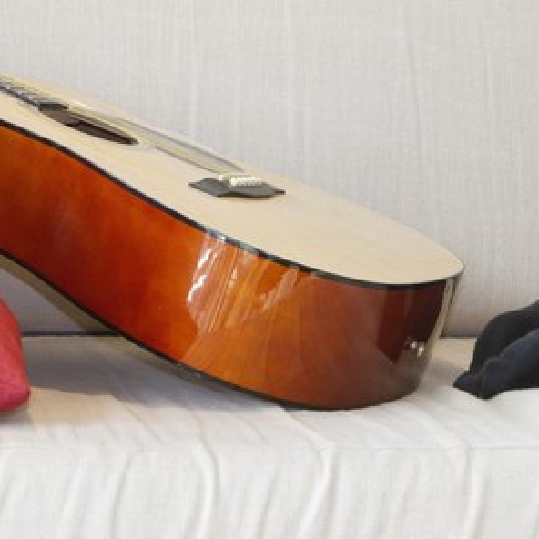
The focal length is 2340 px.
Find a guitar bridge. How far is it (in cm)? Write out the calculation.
Location: (237, 186)
Edge pixels: (190, 183), (283, 192)
Size in pixels = √((283 − 190)² + (192 − 183)²) = 93 px
Physical size ≈ 8.2 cm
Depth = focal length × physical size ÷ size in pixels = 2340 × 8.2 ÷ 93 = 206.3 cm
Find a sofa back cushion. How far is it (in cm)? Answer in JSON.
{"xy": [305, 75], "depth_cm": 238.6}
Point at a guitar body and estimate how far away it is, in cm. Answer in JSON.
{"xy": [179, 248], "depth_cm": 190.8}
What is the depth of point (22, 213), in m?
1.99
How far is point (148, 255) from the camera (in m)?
1.92
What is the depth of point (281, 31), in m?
2.39
